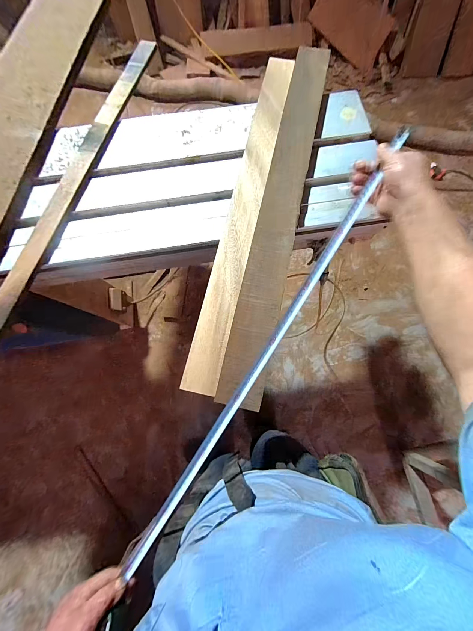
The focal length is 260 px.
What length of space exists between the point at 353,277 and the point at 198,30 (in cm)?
208.4

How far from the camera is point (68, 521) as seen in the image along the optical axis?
130.0cm

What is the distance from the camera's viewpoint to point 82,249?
60.9cm

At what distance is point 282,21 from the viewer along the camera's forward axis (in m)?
1.801

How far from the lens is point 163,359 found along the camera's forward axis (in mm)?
1464

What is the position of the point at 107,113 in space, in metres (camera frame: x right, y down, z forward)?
(-0.315, -0.502, 0.639)

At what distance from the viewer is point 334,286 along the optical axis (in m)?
1.456

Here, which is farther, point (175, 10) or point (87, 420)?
point (175, 10)

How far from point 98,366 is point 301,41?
268.5 centimetres

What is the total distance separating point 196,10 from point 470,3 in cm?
179.6

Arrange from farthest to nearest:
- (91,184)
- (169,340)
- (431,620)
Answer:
(169,340) → (91,184) → (431,620)

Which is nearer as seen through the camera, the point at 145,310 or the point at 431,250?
the point at 431,250

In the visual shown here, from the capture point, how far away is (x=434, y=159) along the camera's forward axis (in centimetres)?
169.0

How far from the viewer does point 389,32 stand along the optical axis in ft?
5.464

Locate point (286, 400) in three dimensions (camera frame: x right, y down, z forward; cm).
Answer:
(27.0, 44.2, 133.6)

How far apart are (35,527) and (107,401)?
24.58 inches

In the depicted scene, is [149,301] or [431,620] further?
[149,301]

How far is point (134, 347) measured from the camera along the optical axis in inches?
56.39

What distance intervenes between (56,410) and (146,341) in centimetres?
54.8

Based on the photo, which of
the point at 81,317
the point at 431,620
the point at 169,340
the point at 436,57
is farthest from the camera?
the point at 436,57

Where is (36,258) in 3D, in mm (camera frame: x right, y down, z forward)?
(-415, -120, 563)

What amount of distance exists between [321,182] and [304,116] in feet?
0.634

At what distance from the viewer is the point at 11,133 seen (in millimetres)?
608
